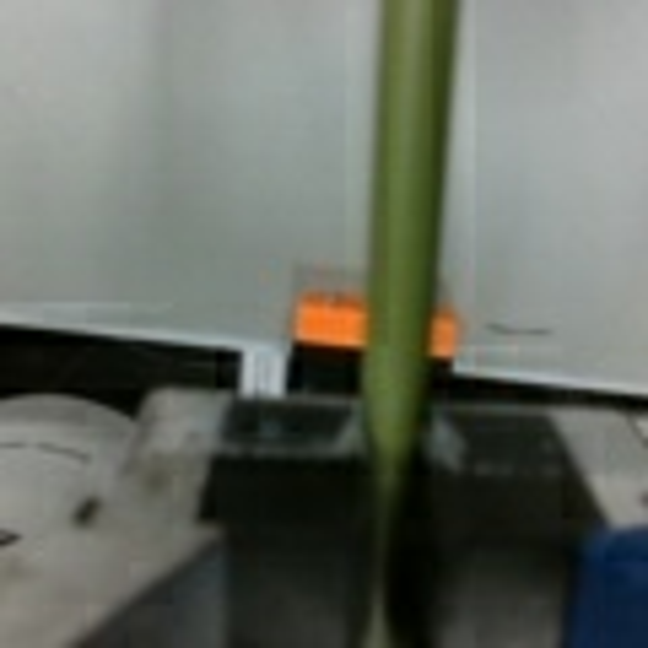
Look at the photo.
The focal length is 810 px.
distance from camera to the spot at <40, 197>	29.4 centimeters
depth of the spot at <207, 83>	27.6 centimeters
the spot at <2, 267> camera range	30.5 centimeters
estimated depth of the spot at <461, 191>	28.7 centimeters
the spot at <575, 229> depth estimate	29.0 centimeters
